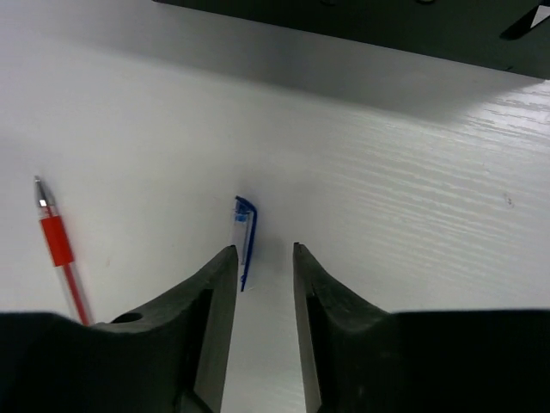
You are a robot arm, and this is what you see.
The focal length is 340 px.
- If you stretched a string from the red pen at (60, 249) straight to the small blue pen cap at (245, 225), how long would it be (cm)? Round it. Don't use digits.
- Eleven centimetres
- whats closer to the camera point (366, 217) or point (210, 307)
- Point (210, 307)
- Tell me the distance from the camera to the small blue pen cap at (245, 225). [cm] Round it. Don't use digits.
- Eighteen centimetres
- Please compute the straight-line distance between point (210, 307) and point (76, 207). [cm] Round it. Don't use digits.
- Fifteen centimetres
- distance camera the red pen at (60, 249)
[cm] Round it. Don't use digits.
- Twenty centimetres
- How far does the camera sit from point (76, 207) (cm)? Round it. Don't use digits.
- Twenty centimetres
- Is point (530, 292) nearer than 38 centimetres to the camera or not? True or false?
- True
- Of point (353, 364) and point (235, 62), is the latter farther from the camera? True or false?
- True
